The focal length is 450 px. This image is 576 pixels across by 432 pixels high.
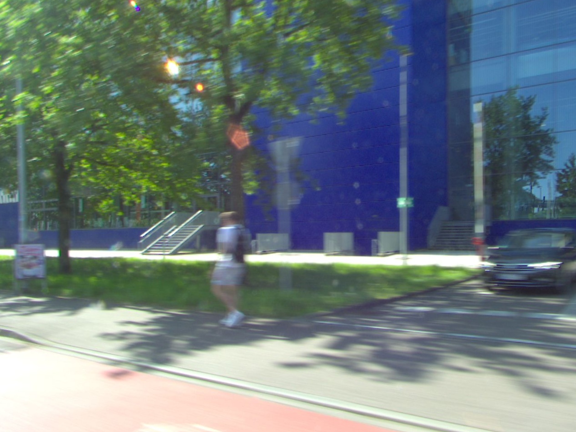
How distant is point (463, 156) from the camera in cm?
2975

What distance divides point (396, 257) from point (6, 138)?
1775cm

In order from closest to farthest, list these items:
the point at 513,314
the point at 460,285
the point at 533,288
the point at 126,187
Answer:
the point at 513,314 < the point at 533,288 < the point at 460,285 < the point at 126,187

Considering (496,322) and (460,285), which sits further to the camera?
(460,285)

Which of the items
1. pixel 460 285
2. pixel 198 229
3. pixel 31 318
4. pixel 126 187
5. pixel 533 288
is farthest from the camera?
pixel 198 229

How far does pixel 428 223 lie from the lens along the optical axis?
87.2 feet

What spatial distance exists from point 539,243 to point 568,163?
1730 cm

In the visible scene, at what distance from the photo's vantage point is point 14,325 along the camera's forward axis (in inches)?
306

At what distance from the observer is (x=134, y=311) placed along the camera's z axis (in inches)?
345

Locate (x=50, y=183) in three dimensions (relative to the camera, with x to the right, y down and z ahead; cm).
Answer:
(-1093, -141, 2160)

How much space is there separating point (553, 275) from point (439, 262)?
9264 mm

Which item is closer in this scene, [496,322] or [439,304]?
[496,322]

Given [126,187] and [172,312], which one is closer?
[172,312]

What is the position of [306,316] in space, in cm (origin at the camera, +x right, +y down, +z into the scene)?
(33, 167, 759)

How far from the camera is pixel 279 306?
818cm

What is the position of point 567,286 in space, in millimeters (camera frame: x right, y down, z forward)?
(7312, 1767, 11075)

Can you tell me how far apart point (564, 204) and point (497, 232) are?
4.17 metres

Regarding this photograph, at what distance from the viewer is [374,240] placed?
2584 cm

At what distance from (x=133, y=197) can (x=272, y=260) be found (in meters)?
8.45

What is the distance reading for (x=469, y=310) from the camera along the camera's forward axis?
8.06 metres

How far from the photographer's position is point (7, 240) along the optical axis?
51.6m

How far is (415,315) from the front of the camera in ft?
25.6

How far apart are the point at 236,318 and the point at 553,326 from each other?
4.89 meters
